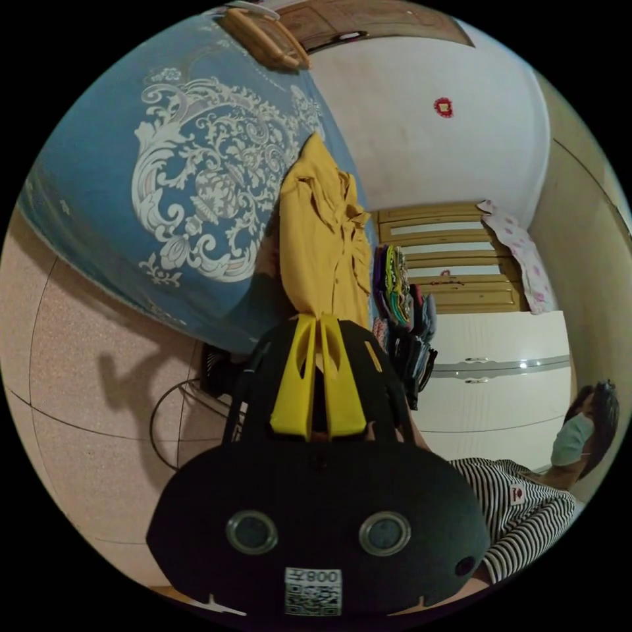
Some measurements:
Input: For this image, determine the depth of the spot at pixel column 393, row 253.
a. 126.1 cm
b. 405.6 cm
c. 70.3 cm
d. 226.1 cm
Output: a
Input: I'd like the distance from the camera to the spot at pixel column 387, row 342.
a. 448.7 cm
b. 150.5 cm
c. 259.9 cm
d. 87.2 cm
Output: b
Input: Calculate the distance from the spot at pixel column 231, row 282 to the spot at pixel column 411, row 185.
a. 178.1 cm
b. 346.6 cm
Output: b
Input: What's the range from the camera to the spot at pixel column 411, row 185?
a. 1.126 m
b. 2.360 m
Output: b
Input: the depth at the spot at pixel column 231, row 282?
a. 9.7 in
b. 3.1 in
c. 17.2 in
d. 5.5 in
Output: a
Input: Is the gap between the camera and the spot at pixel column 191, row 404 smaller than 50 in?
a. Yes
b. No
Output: a
